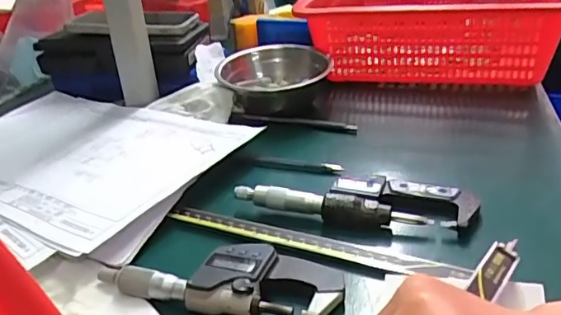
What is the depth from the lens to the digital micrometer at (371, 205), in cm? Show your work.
Edge pixels: (236, 198), (480, 202)
True size parallel to the image plane ≈ 19.4 cm
Size in pixels = √((480 − 236)² + (202 − 198)²) = 244 px
Focal length ≈ 530 px
Depth = focal length × true size ÷ size in pixels = 530 × 19.4 ÷ 244 = 42.1 cm
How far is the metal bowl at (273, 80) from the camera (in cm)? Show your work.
Edge pixels: (214, 70), (331, 70)
True size parallel to the image plane ≈ 13.1 cm
Size in pixels = 331 − 214 = 117 px
Depth = focal length × true size ÷ size in pixels = 530 × 13.1 ÷ 117 = 59.3 cm
